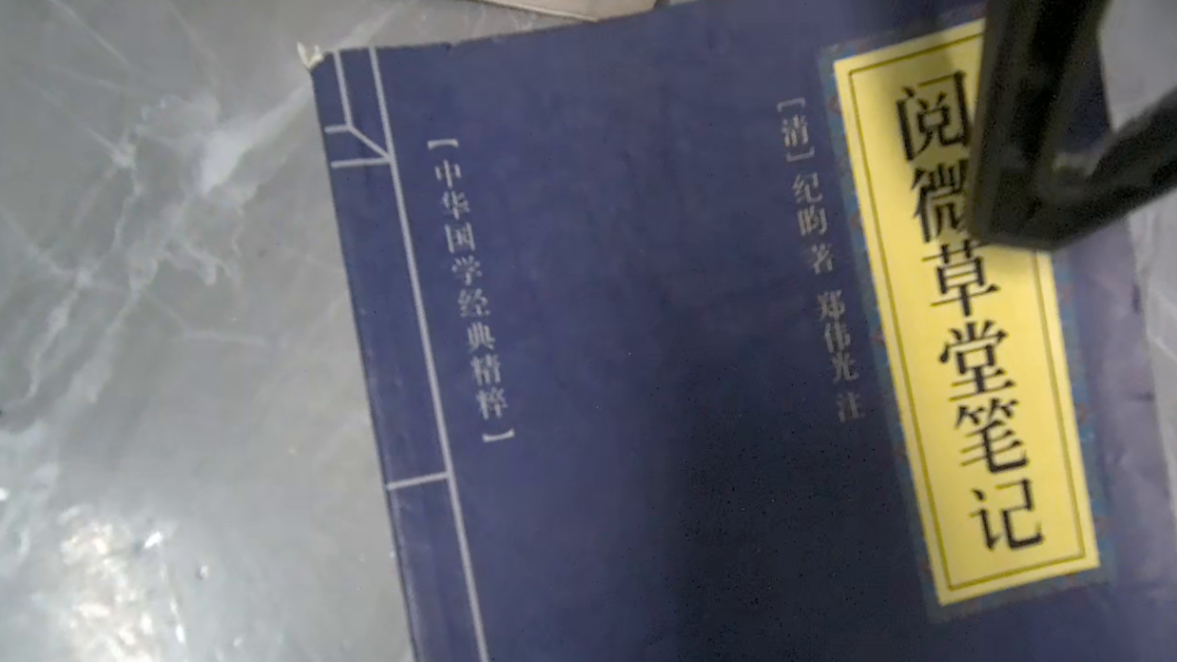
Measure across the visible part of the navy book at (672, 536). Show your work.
True size ≈ 12.5 cm
Edge pixels: (404, 584), (1160, 451)
Size in the image = √((1160 − 404)² + (584 − 451)²) = 768 px
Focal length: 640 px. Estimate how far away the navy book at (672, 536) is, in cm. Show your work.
Depth = focal length × true size / size in the image = 640 × 12.5 / 768 = 10.4 cm
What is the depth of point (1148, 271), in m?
0.163
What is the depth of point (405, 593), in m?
0.097
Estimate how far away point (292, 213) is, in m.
0.103
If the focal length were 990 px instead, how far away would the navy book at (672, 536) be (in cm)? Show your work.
Depth = focal length × true size / size in the image = 990 × 12.5 / 768 = 16.1 cm
